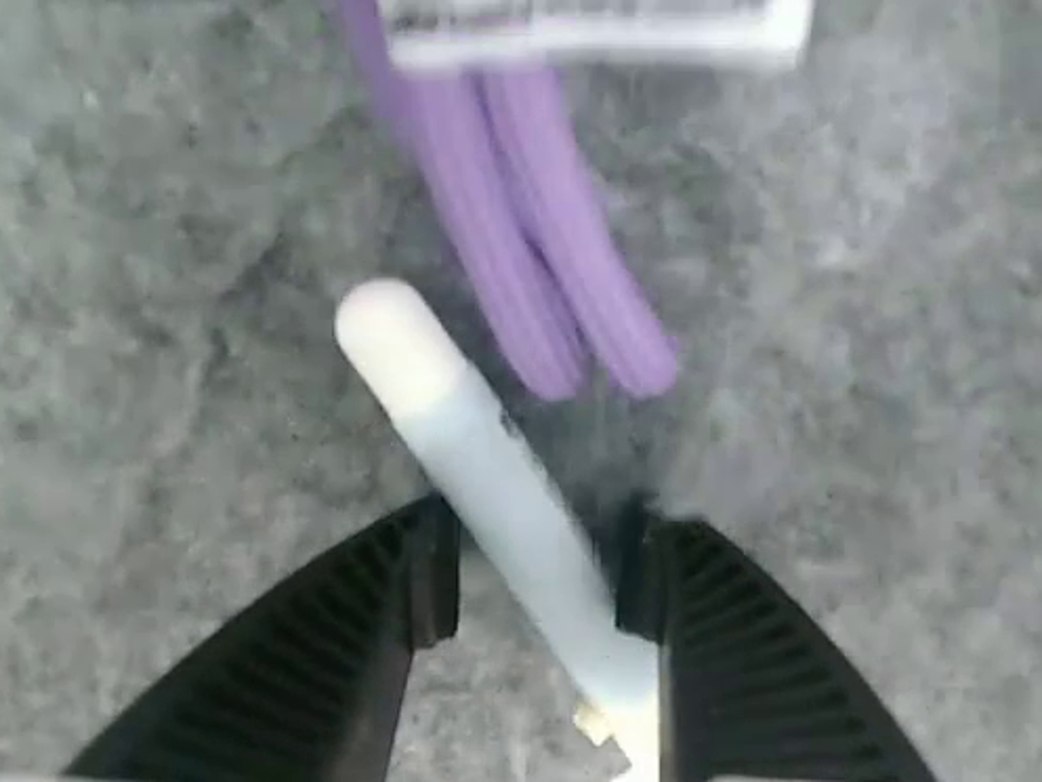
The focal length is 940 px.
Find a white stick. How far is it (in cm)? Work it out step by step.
Position in the image: (465, 436)
Endpoints: (483, 554), (566, 504)
Span in the image = sqrt((566 - 483)^2 + (554 - 504)^2) = 97 px
Real span: about 1.3 cm
Distance = focal length * real span / span in the image = 940 * 1.3 / 97 = 12.6 cm
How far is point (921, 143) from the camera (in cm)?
11.0
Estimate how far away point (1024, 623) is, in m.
0.137
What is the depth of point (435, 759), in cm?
14.5
